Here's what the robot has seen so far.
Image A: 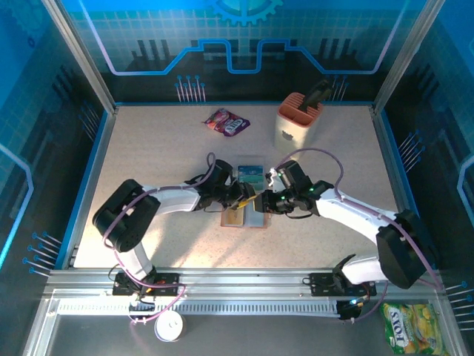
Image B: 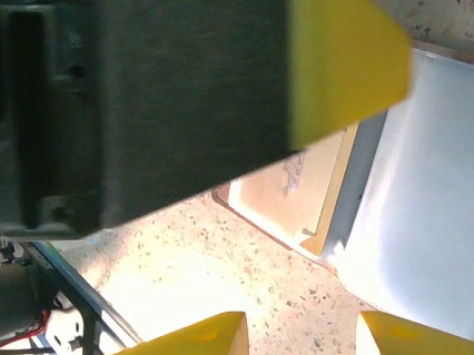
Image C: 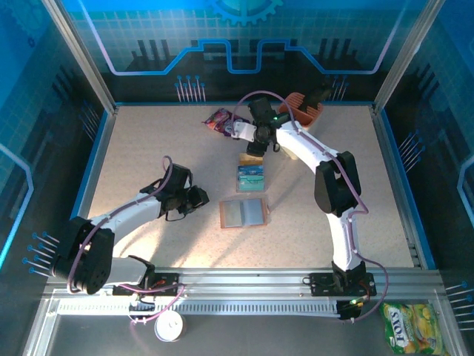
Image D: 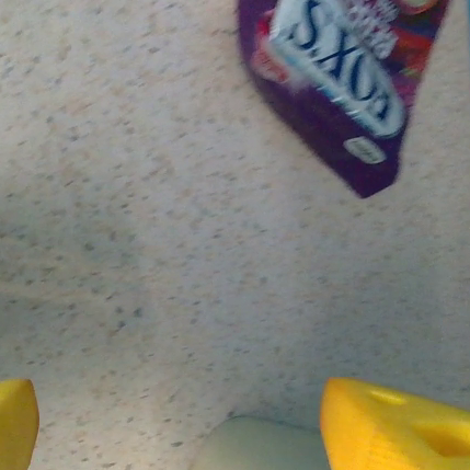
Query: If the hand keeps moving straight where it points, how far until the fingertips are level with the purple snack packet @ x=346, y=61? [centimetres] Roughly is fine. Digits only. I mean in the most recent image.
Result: 13
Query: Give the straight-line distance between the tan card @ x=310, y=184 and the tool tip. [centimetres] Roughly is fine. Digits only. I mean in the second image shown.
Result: 10
